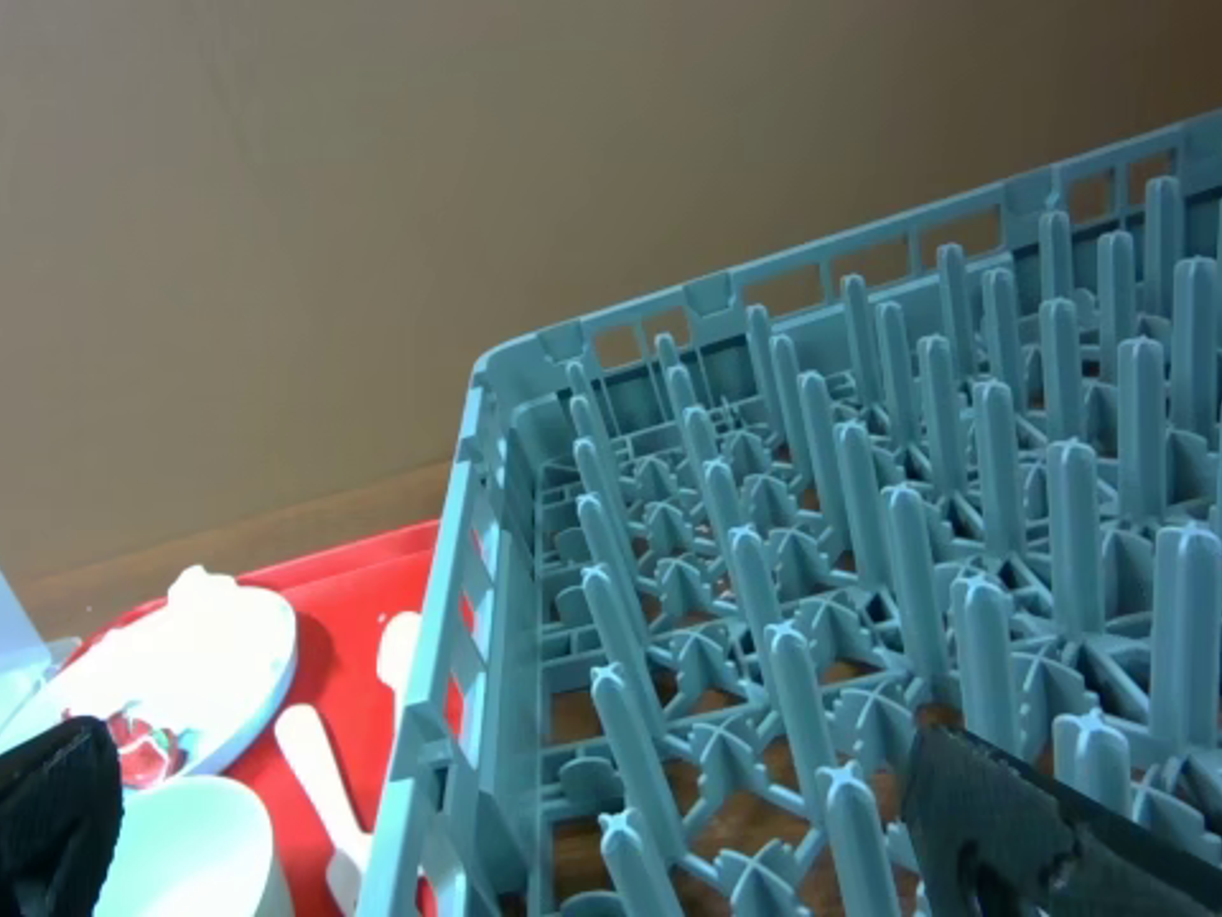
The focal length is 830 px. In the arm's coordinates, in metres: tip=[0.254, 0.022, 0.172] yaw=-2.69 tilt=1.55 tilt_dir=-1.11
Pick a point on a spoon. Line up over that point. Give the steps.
Spoon: pixel (301, 734)
Spot straight below the gripper: below the image
Gap right in the image: about -0.170 m
Gap up in the image: about 0.230 m
Image right, in the arm's axes = (cos(yaw), sin(yaw)) = (cos(-2.69), sin(-2.69)) = (-0.900, -0.436)
Image up, in the arm's axes = (-sin(yaw), cos(yaw)) = (0.436, -0.900)
Move = gap right * image right + gap up * image up = -0.170 * (-0.900, -0.436) + 0.230 * (0.436, -0.900) = (0.253, -0.133) m
New position = tip + move = (0.254, 0.022) + (0.253, -0.133) = (0.507, -0.111) m
Distance to move = sqrt(0.253^2 + (-0.133)^2) = 0.286 m
Lined up before the move (within 0.02 m)? 0.286 >= 0.02, so no
